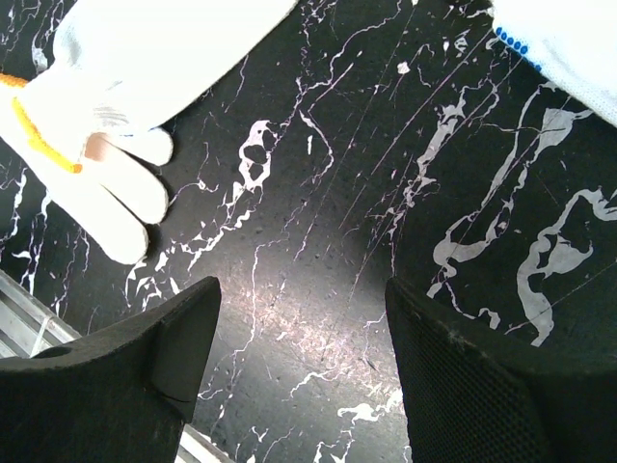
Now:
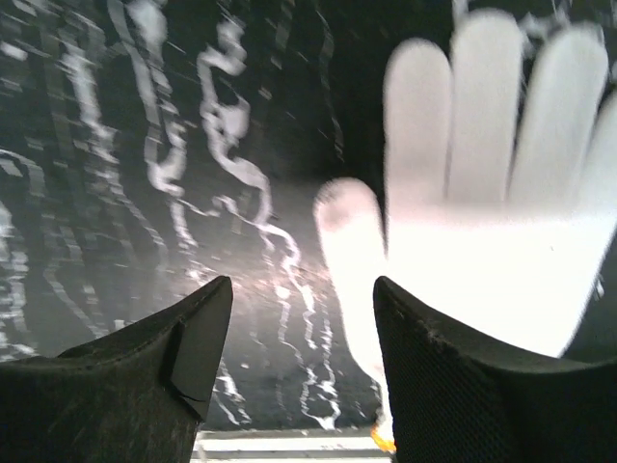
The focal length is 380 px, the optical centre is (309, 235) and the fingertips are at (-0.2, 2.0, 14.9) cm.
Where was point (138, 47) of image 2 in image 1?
[527, 145]
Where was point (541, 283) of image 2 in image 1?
out of view
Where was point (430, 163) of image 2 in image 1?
out of view
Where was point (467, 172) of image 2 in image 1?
out of view
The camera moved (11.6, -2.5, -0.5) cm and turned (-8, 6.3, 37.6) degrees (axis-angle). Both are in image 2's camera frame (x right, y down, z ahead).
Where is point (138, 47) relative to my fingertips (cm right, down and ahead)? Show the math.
Same point in image 1: (527, 145)
Lens distortion: small
Corrected for the turn = (527, 145) rotated by (8, -6.3, -37.6) degrees = (373, -10)
Disparity in x = 373 - 138 = 235 px
Pixels from centre = 373 - 309 = 64 px
Depth = (focal length * move right - pixels from centre * move ahead) / disparity = (380 * 11.6 - 64 * (-0.5)) / 235 = (4408 - (-32)) / 235 = 4440 / 235 = 18.9 cm
Right of the camera ≈ -8.6 cm
Down from the camera ≈ -9.5 cm
From the fingertips = (right, down, depth) - fingertips = (-8.6, -9.5, 18.9) - (-0.2, 2.0, 14.9) = (-8.4, -11.5, 4.0) cm
Would closing now pinch that exact spot? no
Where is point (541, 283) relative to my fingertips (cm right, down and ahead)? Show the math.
Same point in image 1: out of view, so can't triangulate
Estimated depth ≈ 19.0 cm
Right of the camera ≈ 11.8 cm
Down from the camera ≈ 2.4 cm
From the fingertips = (right, down, depth) - fingertips = (11.8, 2.4, 19.0) - (-0.2, 2.0, 14.9) = (12.0, 0.4, 4.1) cm
Would closing now pinch that exact spot? no
